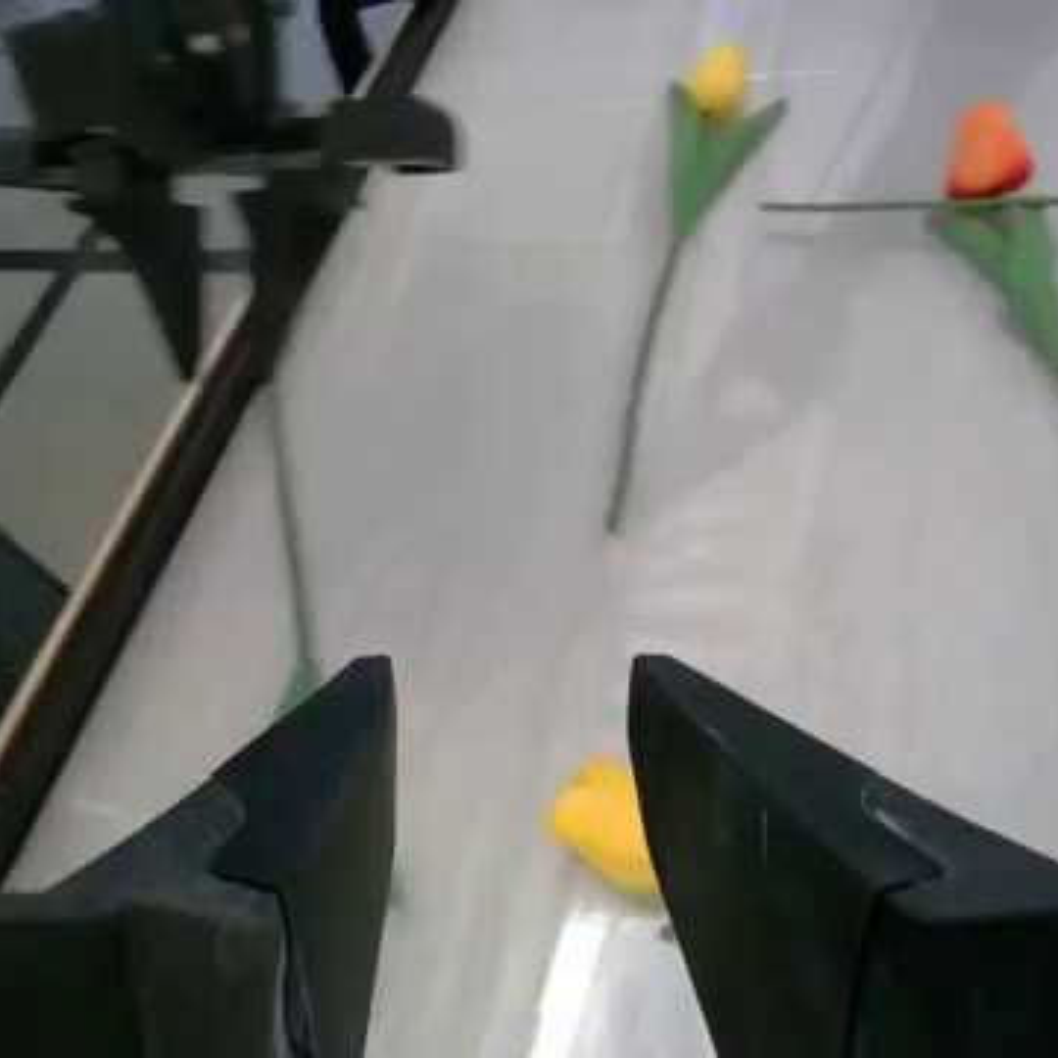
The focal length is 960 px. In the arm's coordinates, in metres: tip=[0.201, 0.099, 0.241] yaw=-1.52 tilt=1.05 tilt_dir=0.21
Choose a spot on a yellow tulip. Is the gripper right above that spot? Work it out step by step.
Yellow tulip: at (606, 824)
Going straight down, the gripper lands: below the picture
Error right in the picture ≈ -0.008 m
Error up in the picture ≈ 0.071 m
Picture right, in the arm's axes = (cos(yaw), sin(yaw)) = (cos(-1.52), sin(-1.52)) = (0.051, -0.999)
Picture up, in the arm's axes = (-sin(yaw), cos(yaw)) = (0.999, 0.051)
Move = error right · picture right + error up · picture up = -0.008 · (0.051, -0.999) + 0.071 · (0.999, 0.051) = (0.071, 0.012) m
Goal = tip + move = (0.201, 0.099) + (0.071, 0.012) = (0.272, 0.111) m
Distance to move = √(0.071² + 0.012²) = 0.072 m
Lined up (within 0.02 m)? 0.072 ≥ 0.02, so no
